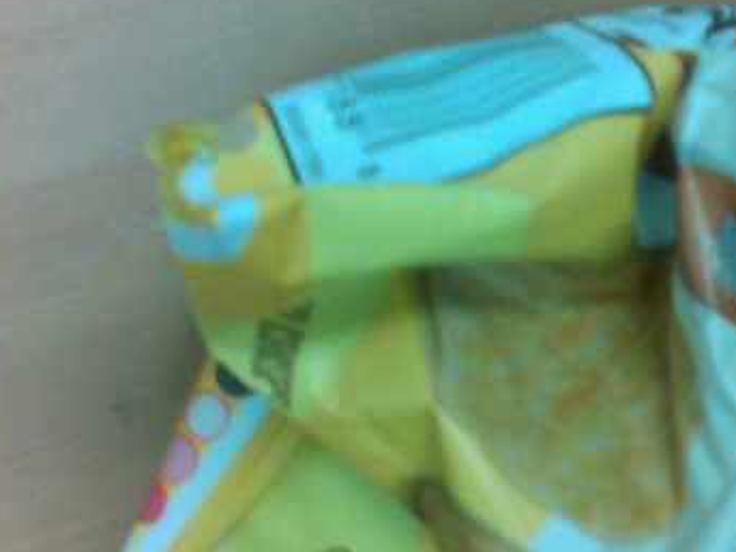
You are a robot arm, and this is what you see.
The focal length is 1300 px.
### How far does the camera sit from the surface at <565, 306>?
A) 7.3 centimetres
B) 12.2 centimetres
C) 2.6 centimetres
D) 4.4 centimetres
B

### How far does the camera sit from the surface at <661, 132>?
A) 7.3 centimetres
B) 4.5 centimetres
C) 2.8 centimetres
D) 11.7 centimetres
D

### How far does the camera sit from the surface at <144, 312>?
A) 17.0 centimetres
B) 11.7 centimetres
A

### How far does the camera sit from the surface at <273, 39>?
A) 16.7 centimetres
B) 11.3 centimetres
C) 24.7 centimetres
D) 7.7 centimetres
A

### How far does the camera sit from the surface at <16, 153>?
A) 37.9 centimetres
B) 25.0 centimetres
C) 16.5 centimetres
C

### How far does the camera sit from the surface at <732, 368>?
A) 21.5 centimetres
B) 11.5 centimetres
B

